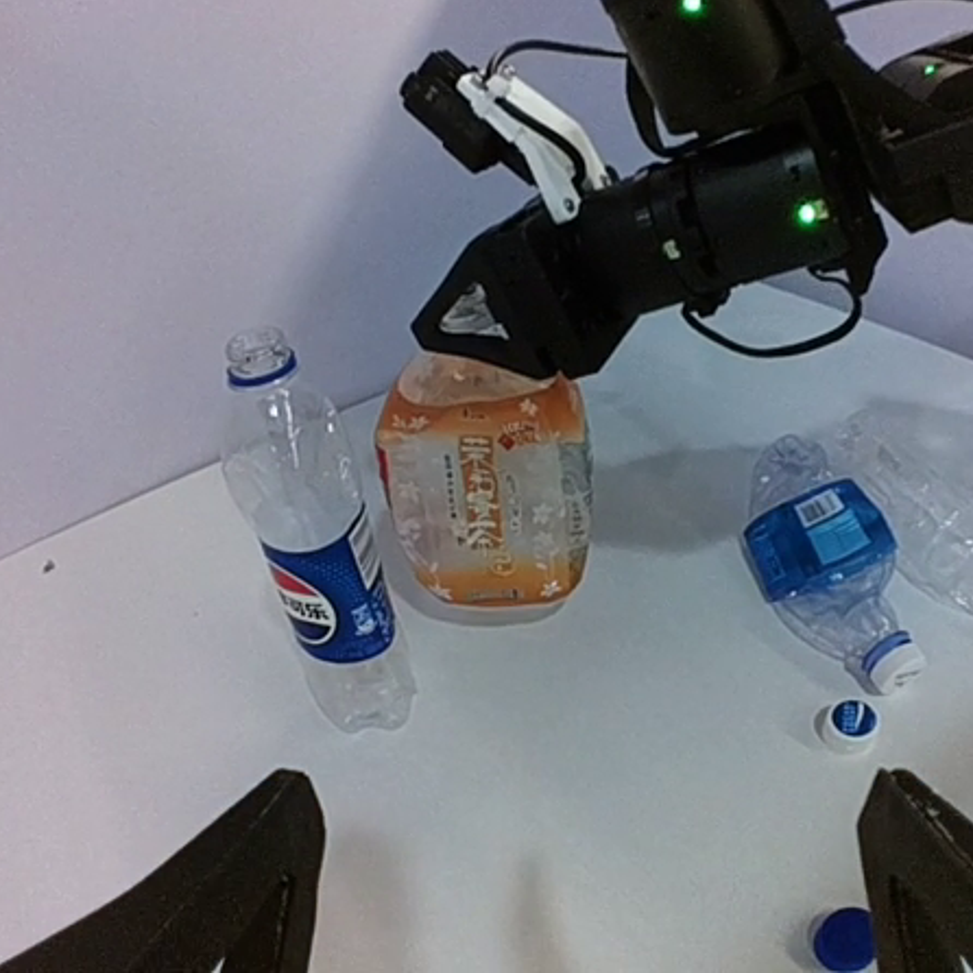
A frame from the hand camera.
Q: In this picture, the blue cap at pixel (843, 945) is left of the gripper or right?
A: right
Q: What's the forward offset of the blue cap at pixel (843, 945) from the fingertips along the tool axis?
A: about 8.1 centimetres
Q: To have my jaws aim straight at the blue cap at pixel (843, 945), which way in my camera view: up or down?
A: down
